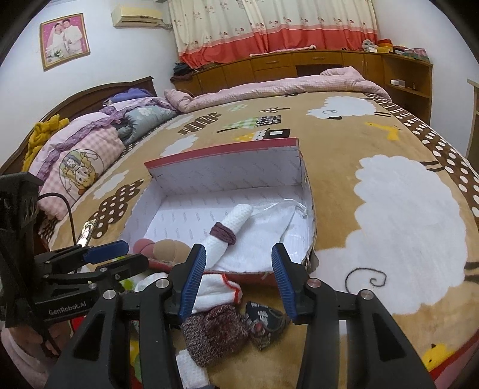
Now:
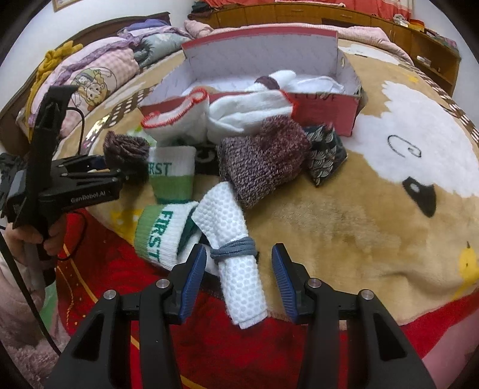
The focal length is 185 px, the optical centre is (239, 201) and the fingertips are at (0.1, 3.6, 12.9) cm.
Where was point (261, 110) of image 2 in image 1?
[208, 295]
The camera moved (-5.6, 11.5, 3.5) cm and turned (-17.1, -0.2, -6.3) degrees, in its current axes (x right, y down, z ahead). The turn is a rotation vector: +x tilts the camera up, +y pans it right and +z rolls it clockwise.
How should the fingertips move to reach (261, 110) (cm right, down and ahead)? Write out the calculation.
Match in image 1: (208, 295)
Lens distortion: too large to triangulate
Estimated depth ≈ 14.5 cm
Right of the camera ≈ 1.9 cm
Down from the camera ≈ -7.9 cm
From the fingertips = (right, down, depth) - fingertips = (1.9, -7.9, 14.5) - (0.1, 3.6, 12.9) = (1.8, -11.5, 1.6) cm
If I closed now, would that point be between the fingertips? no
